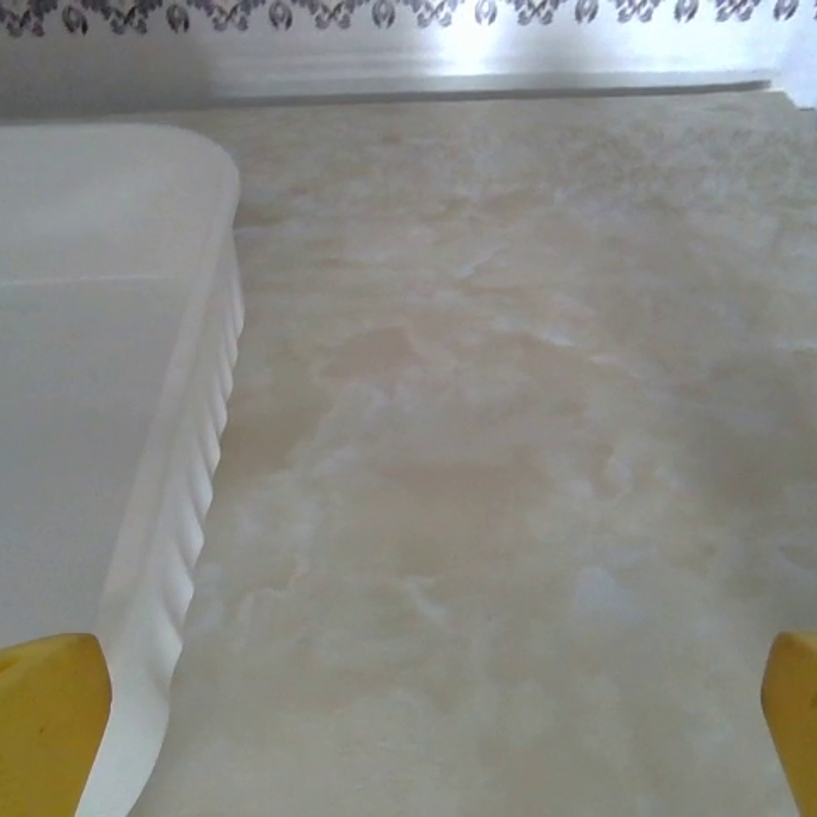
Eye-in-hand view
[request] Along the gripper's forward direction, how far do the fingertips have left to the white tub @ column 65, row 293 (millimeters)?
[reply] 194 millimeters.
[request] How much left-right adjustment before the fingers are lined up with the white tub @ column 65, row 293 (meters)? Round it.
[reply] 0.15 meters to the left.
